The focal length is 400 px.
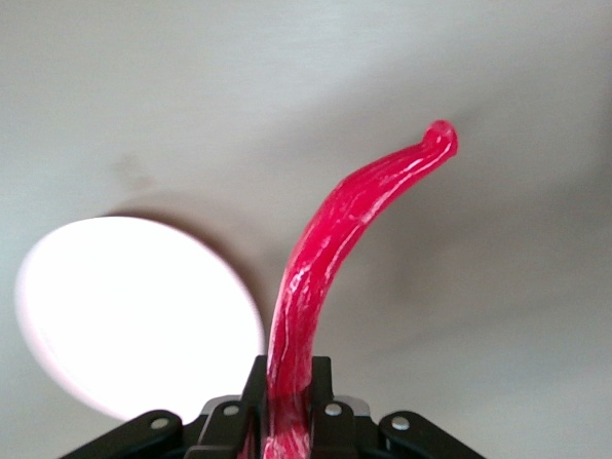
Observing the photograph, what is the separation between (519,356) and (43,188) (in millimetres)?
409

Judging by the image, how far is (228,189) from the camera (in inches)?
11.79

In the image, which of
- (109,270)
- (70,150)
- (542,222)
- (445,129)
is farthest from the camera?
(109,270)

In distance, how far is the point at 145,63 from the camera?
271 millimetres

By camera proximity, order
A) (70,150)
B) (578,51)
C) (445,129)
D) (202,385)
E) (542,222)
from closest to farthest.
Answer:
(445,129) < (578,51) < (542,222) < (70,150) < (202,385)

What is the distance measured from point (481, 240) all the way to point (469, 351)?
0.101 metres

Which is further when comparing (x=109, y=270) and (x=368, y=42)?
(x=109, y=270)

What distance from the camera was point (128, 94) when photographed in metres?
0.282

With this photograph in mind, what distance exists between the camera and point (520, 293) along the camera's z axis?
0.983ft

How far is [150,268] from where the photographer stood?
328 mm

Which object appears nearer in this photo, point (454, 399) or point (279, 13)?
point (279, 13)

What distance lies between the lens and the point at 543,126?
25.2 cm

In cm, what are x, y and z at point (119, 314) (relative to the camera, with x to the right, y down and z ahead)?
(-16.3, 7.5, 35.1)

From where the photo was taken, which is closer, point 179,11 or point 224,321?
point 179,11

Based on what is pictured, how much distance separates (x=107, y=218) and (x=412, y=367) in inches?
11.01

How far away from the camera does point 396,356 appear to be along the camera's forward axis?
0.338 metres

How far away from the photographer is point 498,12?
0.761ft

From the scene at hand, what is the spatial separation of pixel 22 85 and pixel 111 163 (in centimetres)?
8.0

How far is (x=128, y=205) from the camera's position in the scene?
31.6 cm

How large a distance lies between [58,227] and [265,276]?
17.7 cm

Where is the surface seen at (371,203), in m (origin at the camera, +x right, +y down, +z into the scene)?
(0.022, -0.009, 0.135)

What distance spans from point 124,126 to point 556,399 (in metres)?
0.413

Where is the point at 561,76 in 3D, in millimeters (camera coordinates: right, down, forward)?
(158, -95, 240)
